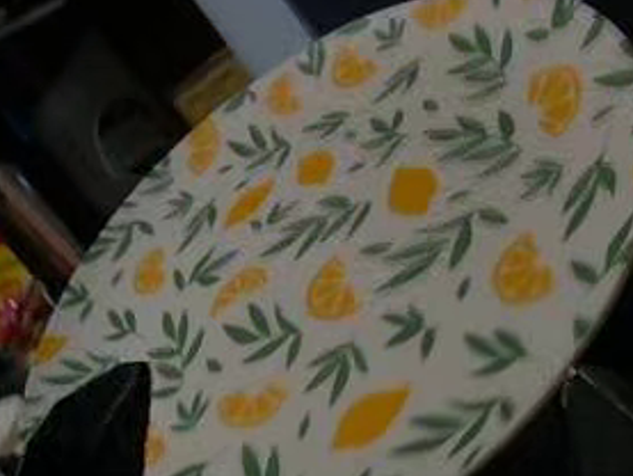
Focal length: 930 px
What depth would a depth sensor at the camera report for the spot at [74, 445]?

89 mm

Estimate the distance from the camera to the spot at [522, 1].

272 mm

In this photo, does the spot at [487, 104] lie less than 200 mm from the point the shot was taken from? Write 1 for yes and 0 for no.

0

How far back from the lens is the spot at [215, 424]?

247 mm

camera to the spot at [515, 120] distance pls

254 mm

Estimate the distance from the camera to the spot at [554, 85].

247 mm

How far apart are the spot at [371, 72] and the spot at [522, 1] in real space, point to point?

61 mm

